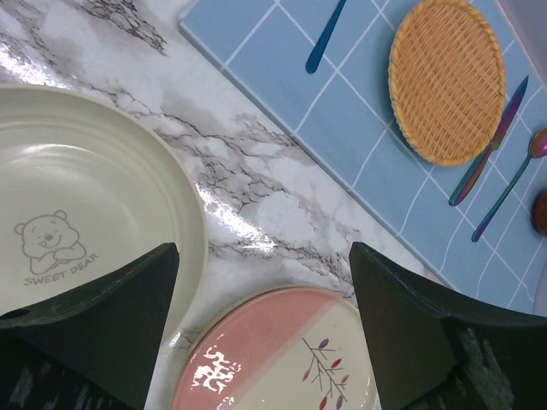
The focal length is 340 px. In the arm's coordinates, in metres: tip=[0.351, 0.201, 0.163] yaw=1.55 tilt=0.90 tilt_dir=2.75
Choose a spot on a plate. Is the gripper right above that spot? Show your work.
Plate: pixel (289, 349)
Spot straight below the gripper: (208, 227)
Gap right in the picture ≈ 0.079 m
Gap up in the picture ≈ -0.121 m
Picture right, in the arm's axes = (cos(yaw), sin(yaw)) = (cos(1.55), sin(1.55)) = (0.021, 1.000)
Picture up, in the arm's axes = (-sin(yaw), cos(yaw)) = (-1.000, 0.021)
Move = gap right × picture right + gap up × picture up = 0.079 × (0.021, 1.000) + (-0.121) × (-1.000, 0.021) = (0.123, 0.076) m
New position = tip + move = (0.351, 0.201) + (0.123, 0.076) = (0.474, 0.277) m
Distance to move = √(0.123² + 0.076²) = 0.145 m
Lined up (within 0.02 m)? 0.145 ≥ 0.02, so no
